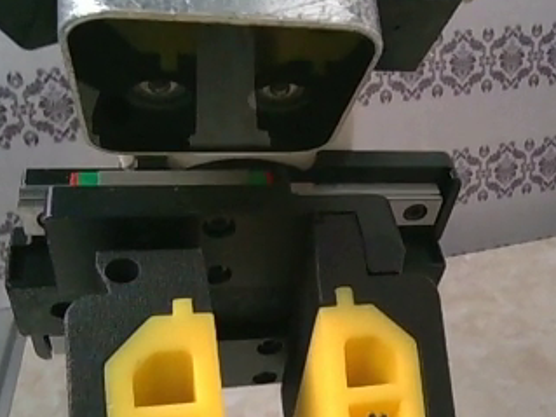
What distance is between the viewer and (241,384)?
0.598ft

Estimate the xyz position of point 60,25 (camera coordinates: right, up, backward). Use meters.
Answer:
(-0.027, 0.023, -0.095)

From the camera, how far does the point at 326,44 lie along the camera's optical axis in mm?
104

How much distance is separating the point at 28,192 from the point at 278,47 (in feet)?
0.23

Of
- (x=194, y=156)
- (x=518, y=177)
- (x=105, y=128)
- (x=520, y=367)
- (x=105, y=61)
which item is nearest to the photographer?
(x=105, y=61)

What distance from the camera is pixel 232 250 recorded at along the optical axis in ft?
0.48

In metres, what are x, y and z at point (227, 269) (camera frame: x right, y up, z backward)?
(-0.011, -0.013, -0.152)

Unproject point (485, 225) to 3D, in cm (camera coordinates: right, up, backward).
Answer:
(25.8, -2.1, -82.8)

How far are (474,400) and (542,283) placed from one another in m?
0.21

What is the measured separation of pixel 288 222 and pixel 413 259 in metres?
0.05

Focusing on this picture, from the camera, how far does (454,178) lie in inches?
6.43

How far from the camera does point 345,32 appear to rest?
0.328ft

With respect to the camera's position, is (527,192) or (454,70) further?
(527,192)

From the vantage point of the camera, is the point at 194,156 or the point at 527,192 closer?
the point at 194,156

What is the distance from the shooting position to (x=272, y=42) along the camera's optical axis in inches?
4.05

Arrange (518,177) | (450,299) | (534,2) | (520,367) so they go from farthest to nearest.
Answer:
(518,177) → (534,2) → (450,299) → (520,367)

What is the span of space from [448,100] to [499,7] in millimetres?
111

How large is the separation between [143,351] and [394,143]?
26.39 inches

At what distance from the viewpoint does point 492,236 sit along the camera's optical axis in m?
0.84

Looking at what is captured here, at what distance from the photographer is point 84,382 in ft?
0.40

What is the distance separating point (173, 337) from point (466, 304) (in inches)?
22.67

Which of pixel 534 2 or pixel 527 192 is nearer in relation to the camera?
pixel 534 2

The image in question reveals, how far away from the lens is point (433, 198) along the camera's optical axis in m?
0.16
